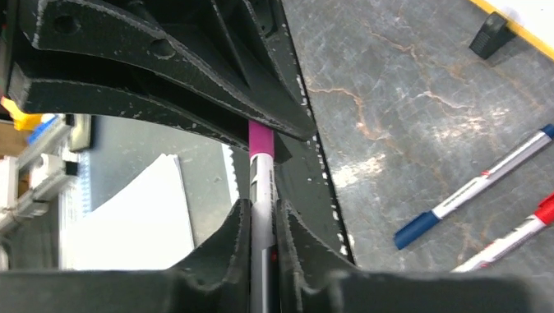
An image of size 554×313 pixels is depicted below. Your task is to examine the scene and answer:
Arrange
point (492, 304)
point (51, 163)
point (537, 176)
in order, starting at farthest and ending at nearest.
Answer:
1. point (51, 163)
2. point (537, 176)
3. point (492, 304)

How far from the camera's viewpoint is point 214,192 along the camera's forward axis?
1.454ft

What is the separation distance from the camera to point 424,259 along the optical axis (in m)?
0.289

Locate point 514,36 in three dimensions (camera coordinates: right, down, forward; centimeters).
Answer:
(18.1, -9.1, 27.5)

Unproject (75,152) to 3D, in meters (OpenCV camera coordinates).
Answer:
(-0.396, -0.008, 0.683)

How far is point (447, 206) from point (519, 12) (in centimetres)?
14.7

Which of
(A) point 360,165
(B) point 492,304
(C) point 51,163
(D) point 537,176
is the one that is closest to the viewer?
(B) point 492,304

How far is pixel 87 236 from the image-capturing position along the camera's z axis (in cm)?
61.9

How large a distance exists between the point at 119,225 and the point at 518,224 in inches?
20.74

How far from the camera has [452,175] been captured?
288 millimetres

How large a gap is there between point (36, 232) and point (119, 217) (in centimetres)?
36.0

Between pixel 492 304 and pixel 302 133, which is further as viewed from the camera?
pixel 302 133

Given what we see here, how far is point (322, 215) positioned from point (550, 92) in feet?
0.676

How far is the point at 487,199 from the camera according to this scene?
270mm

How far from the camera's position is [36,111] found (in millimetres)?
139

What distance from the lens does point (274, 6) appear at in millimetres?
437

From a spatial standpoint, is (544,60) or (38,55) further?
(544,60)

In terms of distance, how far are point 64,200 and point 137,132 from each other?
10.67 inches

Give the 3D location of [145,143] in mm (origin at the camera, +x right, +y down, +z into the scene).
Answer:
(-209, -21, 556)

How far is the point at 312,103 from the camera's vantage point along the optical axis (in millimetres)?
381

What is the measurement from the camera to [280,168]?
1.279 ft

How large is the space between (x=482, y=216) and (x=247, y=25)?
22.3cm

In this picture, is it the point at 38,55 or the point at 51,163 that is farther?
the point at 51,163
